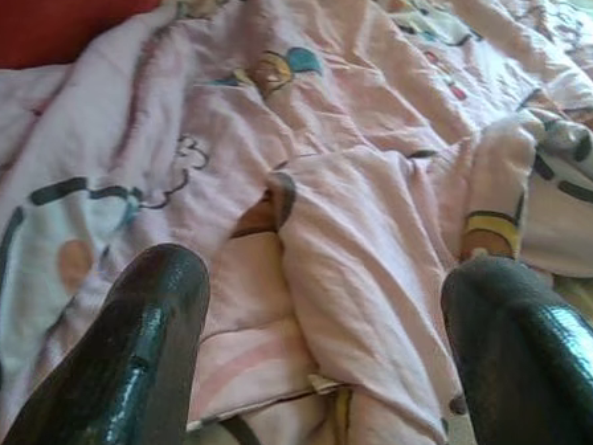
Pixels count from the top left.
1. Pixel [547, 278] is less than 30 in from camera, true?
Yes.
2. Figure out whether pixel [205, 388] or pixel [320, 36] is nearer the camera.
Pixel [205, 388].
3. how far pixel [309, 268] from pixel [437, 412]
Roughly 4.6 in.
4. What distance separates pixel [547, 278] from pixel [205, 388]?
Roughly 13.2 in.
5. Can you tell how far pixel [490, 121] is from the camera?
Roughly 27.0 in.
